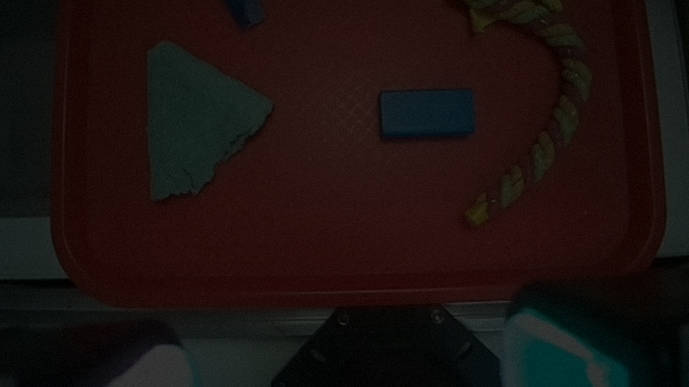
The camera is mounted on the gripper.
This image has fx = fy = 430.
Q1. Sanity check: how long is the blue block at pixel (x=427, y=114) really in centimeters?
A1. 6 cm

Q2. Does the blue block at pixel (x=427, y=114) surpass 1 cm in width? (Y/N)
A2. Y

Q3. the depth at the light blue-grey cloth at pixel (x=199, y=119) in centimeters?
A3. 29 cm

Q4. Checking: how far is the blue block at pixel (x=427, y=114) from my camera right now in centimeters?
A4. 28 cm

